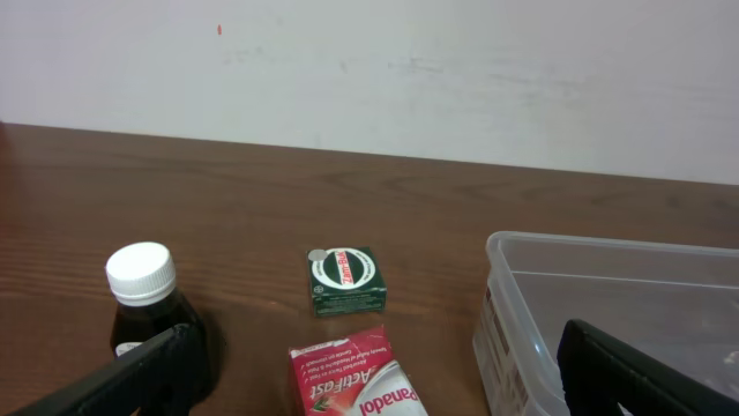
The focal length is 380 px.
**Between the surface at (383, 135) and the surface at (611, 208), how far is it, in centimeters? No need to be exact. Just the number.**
36

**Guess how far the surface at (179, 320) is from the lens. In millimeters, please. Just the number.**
219

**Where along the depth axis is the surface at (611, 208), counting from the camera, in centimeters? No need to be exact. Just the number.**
54

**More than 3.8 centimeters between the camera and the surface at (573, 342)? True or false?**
true

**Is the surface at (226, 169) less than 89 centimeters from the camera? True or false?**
true

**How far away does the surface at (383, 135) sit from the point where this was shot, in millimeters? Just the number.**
603

